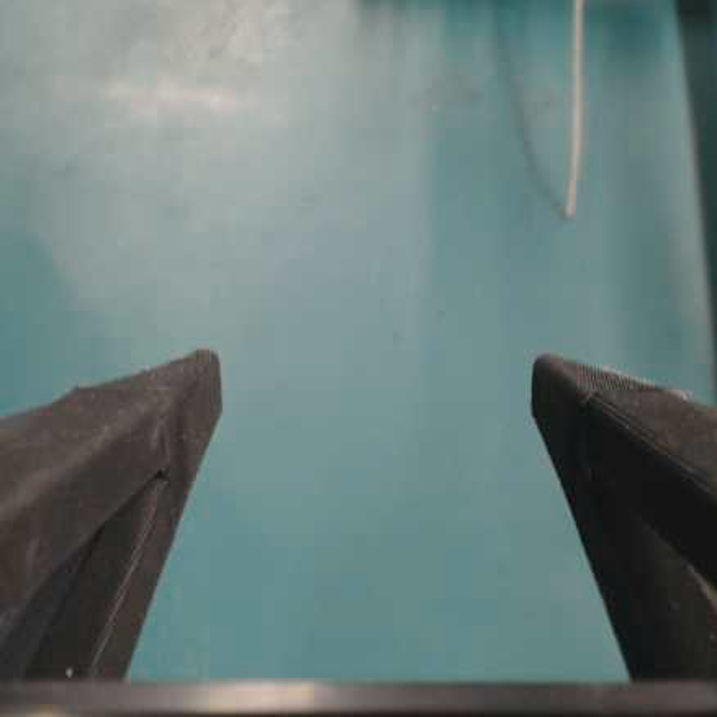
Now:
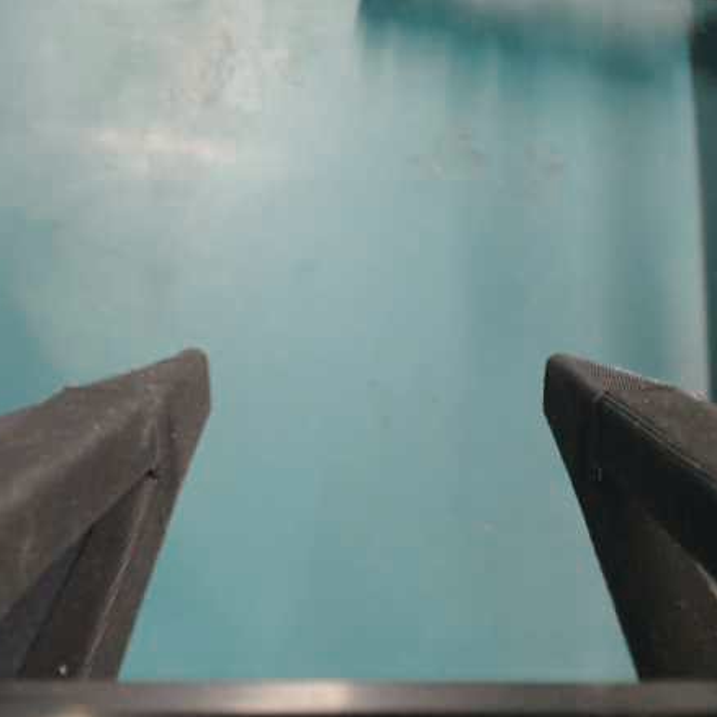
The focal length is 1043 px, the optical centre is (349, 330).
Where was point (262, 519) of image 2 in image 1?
[280, 429]
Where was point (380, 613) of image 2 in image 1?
[397, 510]
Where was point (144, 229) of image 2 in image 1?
[156, 171]
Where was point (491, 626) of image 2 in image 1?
[506, 519]
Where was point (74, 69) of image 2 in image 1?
[83, 30]
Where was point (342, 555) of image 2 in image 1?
[359, 459]
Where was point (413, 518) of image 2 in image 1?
[425, 423]
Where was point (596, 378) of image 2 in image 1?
on the gripper
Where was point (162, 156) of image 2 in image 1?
[171, 105]
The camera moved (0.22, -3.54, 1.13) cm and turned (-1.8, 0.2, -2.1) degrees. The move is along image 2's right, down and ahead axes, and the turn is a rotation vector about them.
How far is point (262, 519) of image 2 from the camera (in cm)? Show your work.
Match in image 1: (280, 429)
Lens distortion: small
Without the rotation = (280, 429) rotated by (1.8, -0.2, 2.1) degrees = (274, 393)
Parallax in y = 393 − 519 = -126 px
Pixels from centre = 393 − 330 = 63 px
Depth = (focal length × move down − pixels from centre × move ahead) / parallax = (1043 × (-3.54) − 63 × 1.13) / (-126) = (-3692.22 − 71.19) / (-126) = -3763.41 / (-126) = 29.9 cm
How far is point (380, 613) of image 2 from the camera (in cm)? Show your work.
Match in image 1: (397, 510)
Lens distortion: small
Without the rotation = (397, 510) rotated by (1.8, -0.2, 2.1) degrees = (387, 478)
Parallax in y = 478 − 613 = -135 px
Pixels from centre = 478 − 330 = 148 px
Depth = (focal length × move down − pixels from centre × move ahead) / parallax = (1043 × (-3.54) − 148 × 1.13) / (-135) = (-3692.22 − 167.24) / (-135) = -3859.46 / (-135) = 28.6 cm
